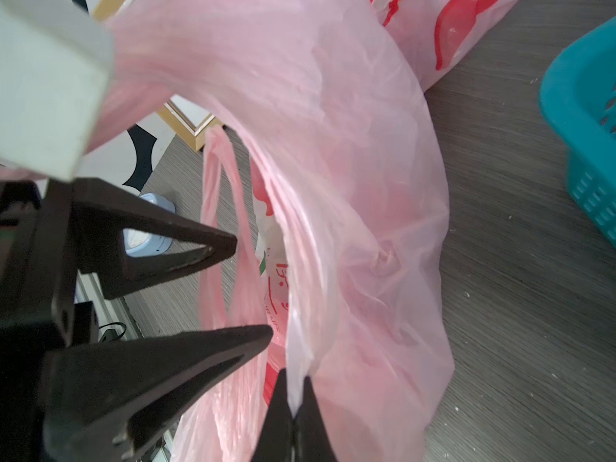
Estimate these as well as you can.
Operator: Which is farther from the spot the photo was taken from, the spot at pixel (x=197, y=332) or the spot at pixel (x=166, y=221)?
Robot: the spot at pixel (x=166, y=221)
Operator: Which is farther from the spot the photo was taken from, the spot at pixel (x=169, y=273) or the spot at pixel (x=52, y=299)?
Robot: the spot at pixel (x=169, y=273)
Operator: Which is farther from the spot the photo was taken from, the spot at pixel (x=496, y=431) or the spot at pixel (x=280, y=379)?
Robot: the spot at pixel (x=496, y=431)
Operator: Say the depth of the spot at pixel (x=37, y=256). Spell it out.
Robot: three inches
